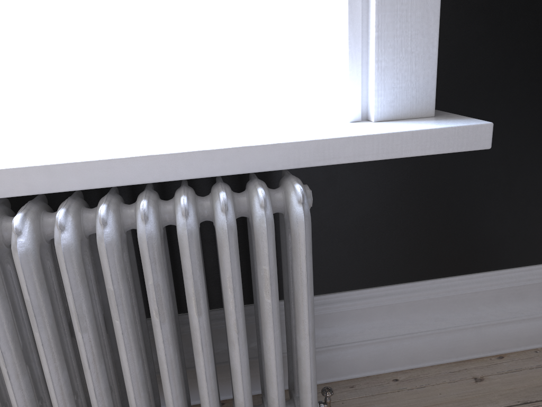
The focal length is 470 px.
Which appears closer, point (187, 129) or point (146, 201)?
point (146, 201)

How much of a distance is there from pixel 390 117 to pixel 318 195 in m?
0.33

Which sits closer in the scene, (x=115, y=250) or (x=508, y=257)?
(x=115, y=250)

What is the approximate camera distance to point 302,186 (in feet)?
3.65

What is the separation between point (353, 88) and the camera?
1267mm

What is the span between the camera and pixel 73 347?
1.20 metres

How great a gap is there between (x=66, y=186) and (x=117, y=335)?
14.1 inches

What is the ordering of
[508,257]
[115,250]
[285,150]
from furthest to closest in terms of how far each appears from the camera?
[508,257], [285,150], [115,250]

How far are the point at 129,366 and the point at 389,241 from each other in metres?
0.90

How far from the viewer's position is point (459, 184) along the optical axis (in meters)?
1.53

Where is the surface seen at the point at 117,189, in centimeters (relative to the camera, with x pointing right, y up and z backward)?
(-38, 6, -117)

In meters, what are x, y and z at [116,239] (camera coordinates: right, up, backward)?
(-0.34, -0.06, -1.03)

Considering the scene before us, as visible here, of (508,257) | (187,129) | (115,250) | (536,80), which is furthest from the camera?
(508,257)

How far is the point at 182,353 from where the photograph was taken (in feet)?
4.41

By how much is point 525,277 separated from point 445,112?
2.38 ft

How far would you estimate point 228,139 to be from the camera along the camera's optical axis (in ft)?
3.82

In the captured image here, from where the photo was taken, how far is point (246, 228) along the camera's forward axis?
1.46 metres

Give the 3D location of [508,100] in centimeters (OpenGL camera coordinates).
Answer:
(74, 35, -147)

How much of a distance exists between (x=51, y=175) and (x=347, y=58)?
2.58 feet

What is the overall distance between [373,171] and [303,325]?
0.57 metres

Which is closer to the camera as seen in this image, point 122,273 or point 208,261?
point 122,273

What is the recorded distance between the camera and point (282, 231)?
1.27 meters

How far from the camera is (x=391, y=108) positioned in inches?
50.0
